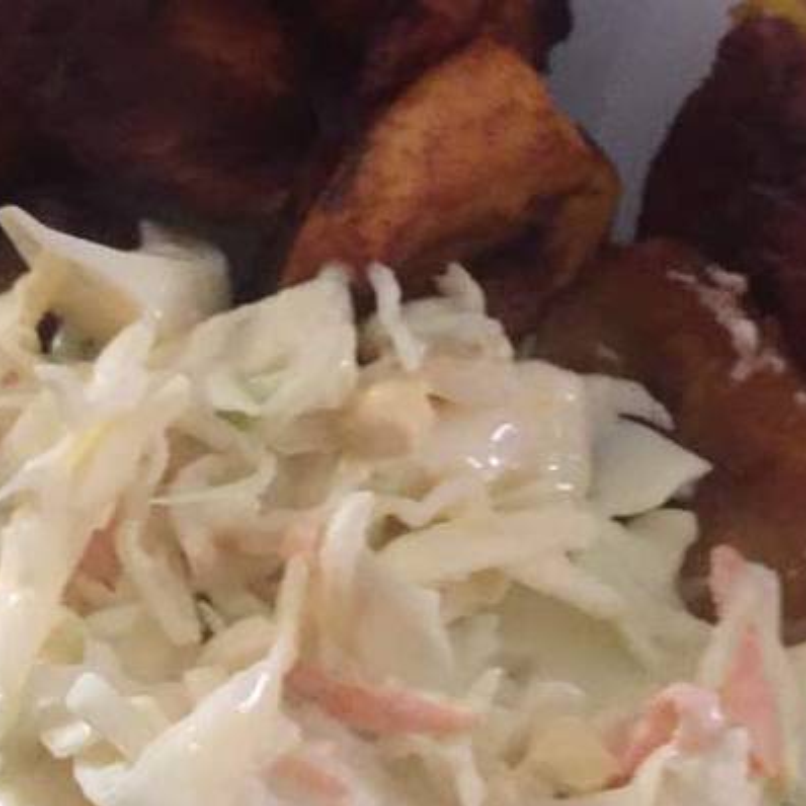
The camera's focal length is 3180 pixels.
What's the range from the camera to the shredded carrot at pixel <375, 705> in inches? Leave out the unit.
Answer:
12.7
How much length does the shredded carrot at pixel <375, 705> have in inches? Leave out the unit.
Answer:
0.7
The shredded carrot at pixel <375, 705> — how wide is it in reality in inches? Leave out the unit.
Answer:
0.2
